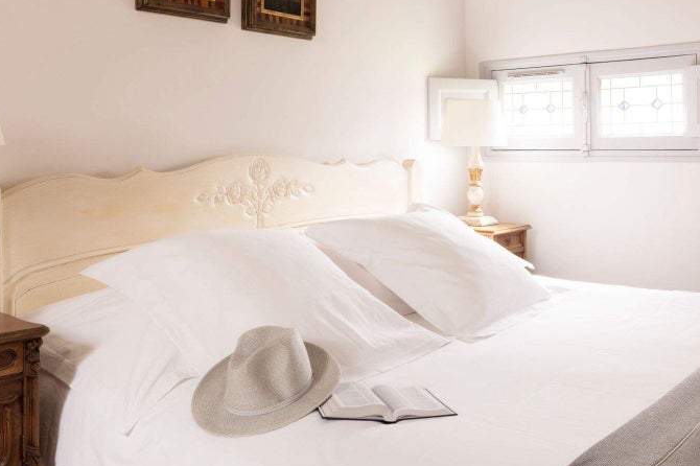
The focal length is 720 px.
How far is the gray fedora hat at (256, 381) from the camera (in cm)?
156.2
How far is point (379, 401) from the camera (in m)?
1.542
